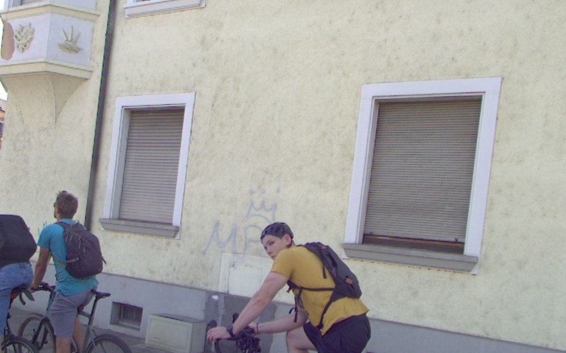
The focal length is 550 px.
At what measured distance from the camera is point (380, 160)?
7129 millimetres

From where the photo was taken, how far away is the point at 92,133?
903 cm

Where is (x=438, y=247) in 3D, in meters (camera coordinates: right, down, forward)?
(1.79, 0.81, 6.68)

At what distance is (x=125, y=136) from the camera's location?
348 inches

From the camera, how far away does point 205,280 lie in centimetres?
768

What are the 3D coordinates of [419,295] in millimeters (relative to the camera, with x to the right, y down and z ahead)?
(1560, 1322, 6509)

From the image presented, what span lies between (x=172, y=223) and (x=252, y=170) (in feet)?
5.07

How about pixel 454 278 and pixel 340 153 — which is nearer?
pixel 454 278

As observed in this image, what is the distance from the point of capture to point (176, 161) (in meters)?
8.41

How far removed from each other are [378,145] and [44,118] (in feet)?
19.3

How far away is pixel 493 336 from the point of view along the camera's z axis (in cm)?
614

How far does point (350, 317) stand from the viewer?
3490mm

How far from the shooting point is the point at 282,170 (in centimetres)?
748

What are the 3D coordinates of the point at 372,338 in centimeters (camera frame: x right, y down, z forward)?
(57, 99, 354)

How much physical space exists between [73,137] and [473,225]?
6.35 metres

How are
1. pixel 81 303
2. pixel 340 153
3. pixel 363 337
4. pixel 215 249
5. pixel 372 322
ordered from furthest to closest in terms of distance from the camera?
pixel 215 249, pixel 340 153, pixel 81 303, pixel 372 322, pixel 363 337

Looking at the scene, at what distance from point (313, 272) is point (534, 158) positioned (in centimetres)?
369

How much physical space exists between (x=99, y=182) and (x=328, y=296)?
20.2ft

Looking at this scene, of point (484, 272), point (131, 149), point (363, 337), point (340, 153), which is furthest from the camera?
point (131, 149)

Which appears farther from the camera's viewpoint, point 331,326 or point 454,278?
point 454,278

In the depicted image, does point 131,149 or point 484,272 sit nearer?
point 484,272

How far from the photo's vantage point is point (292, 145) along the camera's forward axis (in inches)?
293

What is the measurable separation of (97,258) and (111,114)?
461 cm
